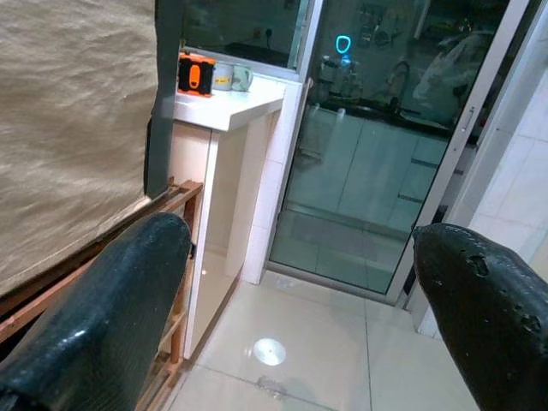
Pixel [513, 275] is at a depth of 0.067 metres.
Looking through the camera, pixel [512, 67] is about 1.018 metres away.
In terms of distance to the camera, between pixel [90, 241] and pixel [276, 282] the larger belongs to pixel [276, 282].
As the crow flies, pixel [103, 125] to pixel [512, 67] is 1.140 metres.
